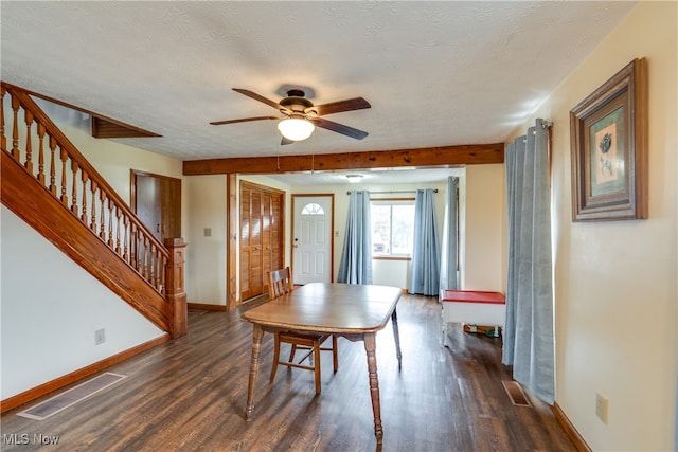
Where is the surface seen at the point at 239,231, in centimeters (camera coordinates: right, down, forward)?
(-154, 8, 510)

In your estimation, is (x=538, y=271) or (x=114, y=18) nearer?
(x=114, y=18)

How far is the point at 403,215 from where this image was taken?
640 cm

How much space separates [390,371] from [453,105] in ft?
7.45

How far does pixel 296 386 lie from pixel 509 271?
2.01 meters

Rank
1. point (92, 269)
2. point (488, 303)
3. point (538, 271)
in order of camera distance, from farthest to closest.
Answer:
point (488, 303) → point (92, 269) → point (538, 271)

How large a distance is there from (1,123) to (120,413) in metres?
2.06

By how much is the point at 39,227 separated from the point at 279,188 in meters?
4.17

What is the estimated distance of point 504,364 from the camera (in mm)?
2797

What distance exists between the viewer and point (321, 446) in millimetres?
1888

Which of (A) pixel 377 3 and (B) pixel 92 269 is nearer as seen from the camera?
(A) pixel 377 3

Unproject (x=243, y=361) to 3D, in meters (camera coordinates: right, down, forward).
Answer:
(-0.89, 1.26, 3.05)

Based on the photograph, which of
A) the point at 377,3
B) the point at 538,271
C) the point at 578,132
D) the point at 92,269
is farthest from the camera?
the point at 92,269

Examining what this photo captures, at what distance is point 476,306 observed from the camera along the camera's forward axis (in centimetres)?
333

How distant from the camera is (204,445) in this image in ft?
6.19

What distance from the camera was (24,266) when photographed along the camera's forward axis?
2316 millimetres

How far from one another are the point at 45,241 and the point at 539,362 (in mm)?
3640

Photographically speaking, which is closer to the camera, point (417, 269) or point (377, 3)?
point (377, 3)

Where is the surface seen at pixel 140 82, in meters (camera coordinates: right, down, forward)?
(-1.32, -0.96, 2.18)

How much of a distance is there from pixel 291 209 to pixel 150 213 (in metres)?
2.98

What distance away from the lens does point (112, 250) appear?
117 inches

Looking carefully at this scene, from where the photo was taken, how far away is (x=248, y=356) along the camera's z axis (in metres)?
3.18

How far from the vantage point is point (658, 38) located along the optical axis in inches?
50.5
